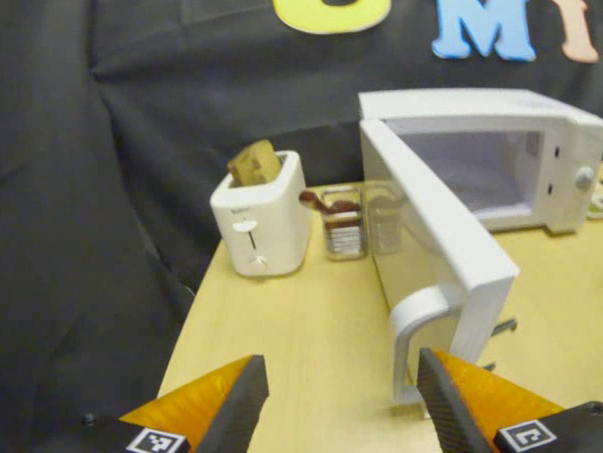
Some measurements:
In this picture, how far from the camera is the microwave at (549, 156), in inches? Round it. 17
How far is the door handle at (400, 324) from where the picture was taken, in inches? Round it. 8
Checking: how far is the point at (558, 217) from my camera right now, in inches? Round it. 19
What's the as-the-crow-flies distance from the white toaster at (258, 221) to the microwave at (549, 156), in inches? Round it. 21
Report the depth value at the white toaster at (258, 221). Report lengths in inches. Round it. 20
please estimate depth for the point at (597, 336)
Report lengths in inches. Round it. 12
